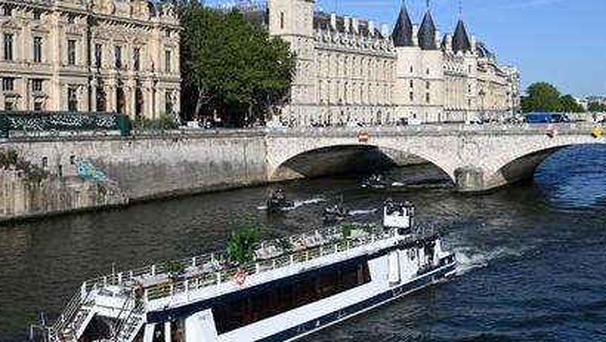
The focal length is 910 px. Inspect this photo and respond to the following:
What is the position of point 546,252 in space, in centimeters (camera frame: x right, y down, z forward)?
(1372, 458, 5121)

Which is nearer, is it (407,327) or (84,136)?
(407,327)

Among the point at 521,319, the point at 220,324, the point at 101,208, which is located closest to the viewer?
the point at 220,324

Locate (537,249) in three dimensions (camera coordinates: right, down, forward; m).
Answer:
(13.43, 4.49, 52.02)

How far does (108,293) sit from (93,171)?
43.6m

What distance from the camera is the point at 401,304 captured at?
41.1m

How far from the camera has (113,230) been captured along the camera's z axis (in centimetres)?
5921

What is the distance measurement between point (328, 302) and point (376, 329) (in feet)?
7.38

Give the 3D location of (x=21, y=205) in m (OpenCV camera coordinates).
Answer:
(-19.70, 2.37, 63.66)

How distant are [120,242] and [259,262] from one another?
70.5 feet

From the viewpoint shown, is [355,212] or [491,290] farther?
[355,212]

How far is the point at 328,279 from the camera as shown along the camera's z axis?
122 feet

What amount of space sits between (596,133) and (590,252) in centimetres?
2566

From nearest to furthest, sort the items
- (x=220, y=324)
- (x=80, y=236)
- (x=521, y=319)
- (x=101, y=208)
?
1. (x=220, y=324)
2. (x=521, y=319)
3. (x=80, y=236)
4. (x=101, y=208)

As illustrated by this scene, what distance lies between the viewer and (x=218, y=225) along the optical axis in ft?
204

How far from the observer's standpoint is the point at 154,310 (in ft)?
95.9

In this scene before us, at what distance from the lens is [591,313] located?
3831 cm

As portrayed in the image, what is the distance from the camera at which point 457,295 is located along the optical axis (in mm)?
42281

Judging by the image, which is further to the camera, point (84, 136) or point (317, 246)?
point (84, 136)

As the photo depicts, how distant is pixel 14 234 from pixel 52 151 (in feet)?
45.2

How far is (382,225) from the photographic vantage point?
48225 mm

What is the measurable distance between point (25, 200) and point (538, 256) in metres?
35.6

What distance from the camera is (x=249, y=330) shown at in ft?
107
